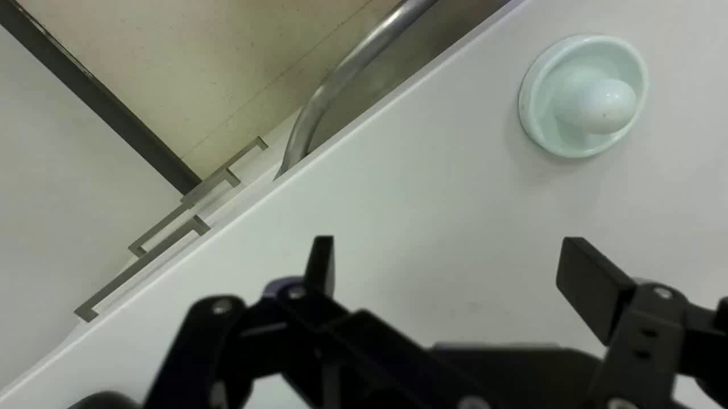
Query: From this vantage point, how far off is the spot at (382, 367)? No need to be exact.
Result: The camera sees the spot at (382, 367) at a depth of 8 centimetres.
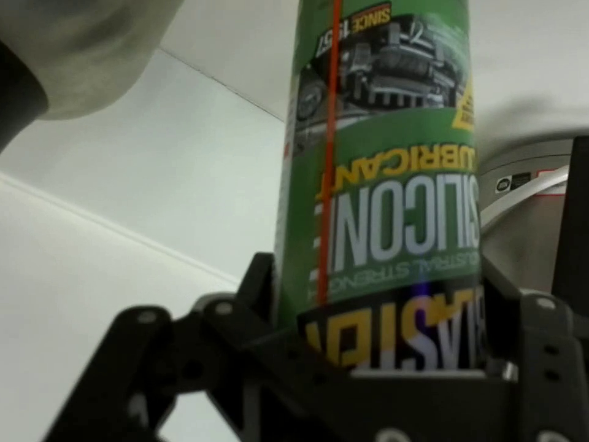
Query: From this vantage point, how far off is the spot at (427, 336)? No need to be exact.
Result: The camera sees the spot at (427, 336) at a depth of 11 centimetres.
